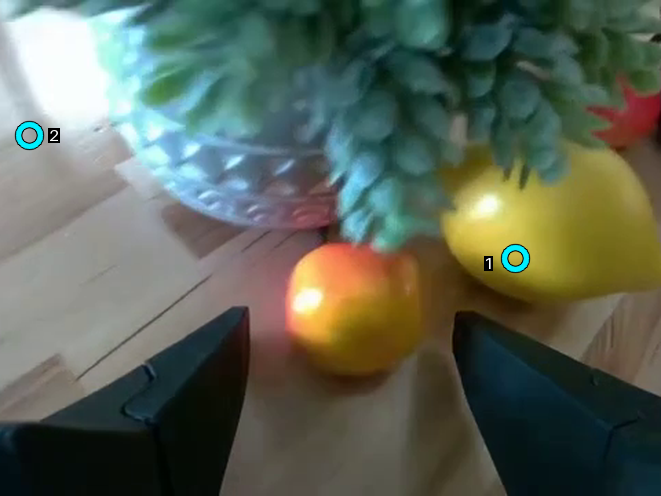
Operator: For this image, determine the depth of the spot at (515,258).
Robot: About 4.2 inches
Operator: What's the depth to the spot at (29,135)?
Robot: About 5.2 inches
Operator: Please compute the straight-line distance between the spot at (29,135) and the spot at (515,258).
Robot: About 5.6 inches
